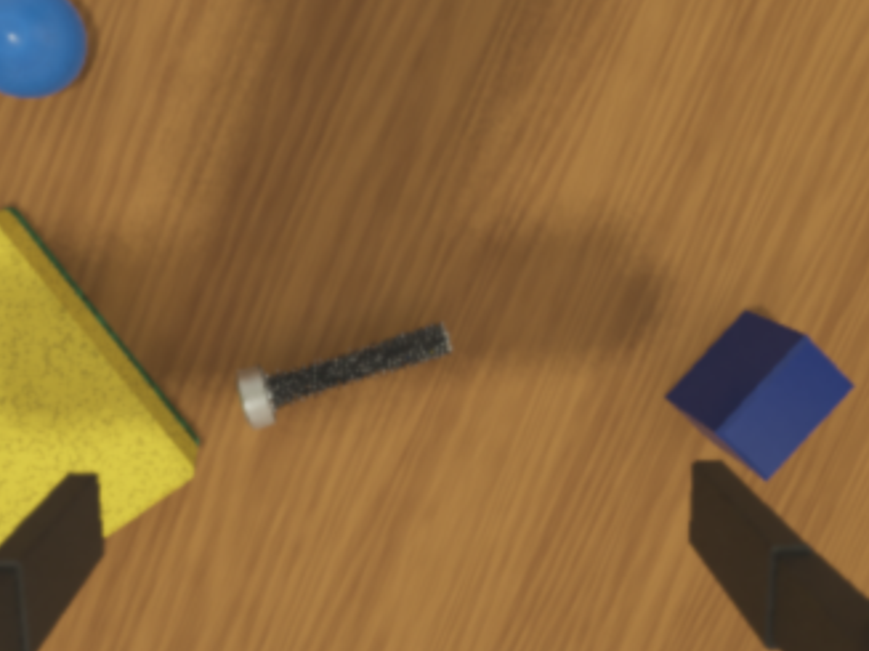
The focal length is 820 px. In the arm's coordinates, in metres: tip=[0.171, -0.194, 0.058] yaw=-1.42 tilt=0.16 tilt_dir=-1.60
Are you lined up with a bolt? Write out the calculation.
Bolt: at (336, 370)
Going straight down, the gripper lands at: (339, 343)
Offset right in the picture ≈ -0.003 m
Offset up in the picture ≈ -0.005 m
Picture right, in the arm's axes = (cos(yaw), sin(yaw)) = (cos(-1.42), sin(-1.42)) = (0.150, -0.989)
Picture up, in the arm's axes = (-sin(yaw), cos(yaw)) = (0.989, 0.150)
Move = offset right · picture right + offset up · picture up = -0.003 · (0.150, -0.989) + (-0.005) · (0.989, 0.150) = (-0.005, 0.002) m
Goal = tip + move = (0.171, -0.194) + (-0.005, 0.002) = (0.166, -0.192) m
Length of the move = √((-0.005)² + 0.002²) = 0.005 m
Lined up (within 0.02 m)? 0.005 < 0.02, so yes
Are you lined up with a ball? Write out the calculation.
Ball: at (22, 38)
Going straight down, the gripper lands at: (339, 343)
Offset right in the picture ≈ -0.079 m
Offset up in the picture ≈ 0.092 m
Picture right, in the arm's axes = (cos(yaw), sin(yaw)) = (cos(-1.42), sin(-1.42)) = (0.150, -0.989)
Picture up, in the arm's axes = (-sin(yaw), cos(yaw)) = (0.989, 0.150)
Move = offset right · picture right + offset up · picture up = -0.079 · (0.150, -0.989) + 0.092 · (0.989, 0.150) = (0.079, 0.092) m
Goal = tip + move = (0.171, -0.194) + (0.079, 0.092) = (0.250, -0.102) m
Length of the move = √(0.079² + 0.092²) = 0.121 m
Lined up (within 0.02 m)? 0.121 ≥ 0.02, so no
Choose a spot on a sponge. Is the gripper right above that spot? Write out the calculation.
Sponge: at (1, 383)
Going straight down, the gripper lands at: (339, 343)
Offset right in the picture ≈ -0.095 m
Offset up in the picture ≈ 0.002 m
Picture right, in the arm's axes = (cos(yaw), sin(yaw)) = (cos(-1.42), sin(-1.42)) = (0.150, -0.989)
Picture up, in the arm's axes = (-sin(yaw), cos(yaw)) = (0.989, 0.150)
Move = offset right · picture right + offset up · picture up = -0.095 · (0.150, -0.989) + 0.002 · (0.989, 0.150) = (-0.012, 0.094) m
Goal = tip + move = (0.171, -0.194) + (-0.012, 0.094) = (0.159, -0.100) m
Length of the move = √((-0.012)² + 0.094²) = 0.095 m
Lined up (within 0.02 m)? 0.095 ≥ 0.02, so no
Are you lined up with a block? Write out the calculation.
Block: at (761, 391)
Going straight down, the gripper lands at: (339, 343)
Offset right in the picture ≈ 0.126 m
Offset up in the picture ≈ -0.013 m
Picture right, in the arm's axes = (cos(yaw), sin(yaw)) = (cos(-1.42), sin(-1.42)) = (0.150, -0.989)
Picture up, in the arm's axes = (-sin(yaw), cos(yaw)) = (0.989, 0.150)
Move = offset right · picture right + offset up · picture up = 0.126 · (0.150, -0.989) + (-0.013) · (0.989, 0.150) = (0.006, -0.127) m
Goal = tip + move = (0.171, -0.194) + (0.006, -0.127) = (0.177, -0.321) m
Length of the move = √(0.006² + (-0.127)²) = 0.127 m
Lined up (within 0.02 m)? 0.127 ≥ 0.02, so no
